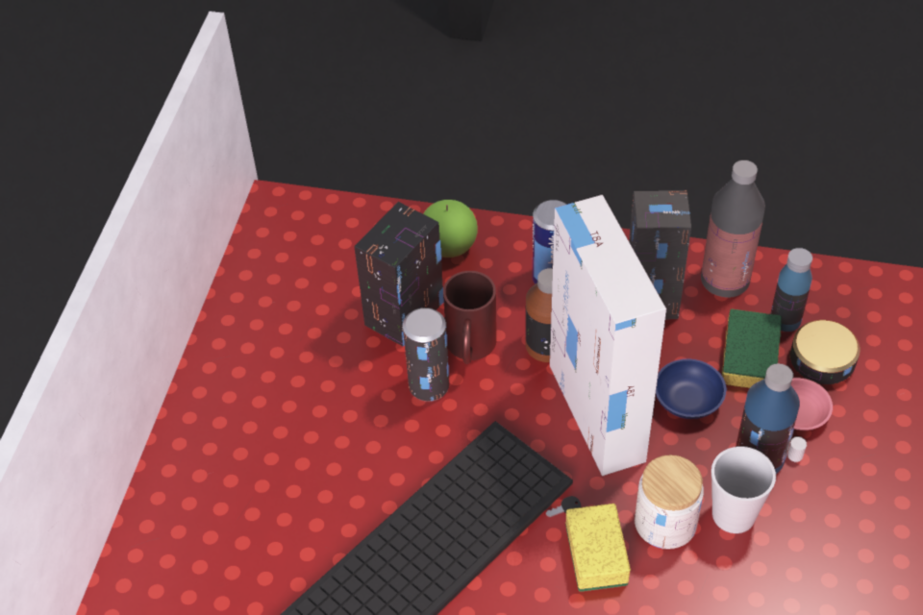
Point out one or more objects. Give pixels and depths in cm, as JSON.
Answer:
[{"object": "keyboard", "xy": [441, 532], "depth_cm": 169.9}, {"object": "sponge", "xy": [597, 548], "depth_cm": 165.3}]

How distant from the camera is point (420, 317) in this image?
5.750 ft

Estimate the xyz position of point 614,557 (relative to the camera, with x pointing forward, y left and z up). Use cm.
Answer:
(164.5, -17.8, -29.0)

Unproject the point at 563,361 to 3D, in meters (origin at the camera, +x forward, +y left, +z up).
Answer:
(1.786, -0.129, -0.068)

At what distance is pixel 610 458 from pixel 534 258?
0.319 m

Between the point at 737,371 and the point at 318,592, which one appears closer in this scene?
the point at 318,592

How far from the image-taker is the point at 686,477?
1.636 meters

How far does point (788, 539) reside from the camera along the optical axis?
1.695 m

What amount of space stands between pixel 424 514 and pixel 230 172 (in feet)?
1.920

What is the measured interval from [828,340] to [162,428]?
2.836ft

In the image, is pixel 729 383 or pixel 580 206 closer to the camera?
pixel 580 206

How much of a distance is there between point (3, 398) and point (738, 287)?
1483mm

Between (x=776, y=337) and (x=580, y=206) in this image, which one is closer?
(x=580, y=206)

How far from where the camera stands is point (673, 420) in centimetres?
180.7

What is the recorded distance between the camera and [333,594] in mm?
1649

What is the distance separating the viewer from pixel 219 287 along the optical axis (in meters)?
1.968

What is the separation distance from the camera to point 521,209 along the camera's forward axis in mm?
2962

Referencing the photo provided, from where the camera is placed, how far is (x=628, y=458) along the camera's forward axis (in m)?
1.748
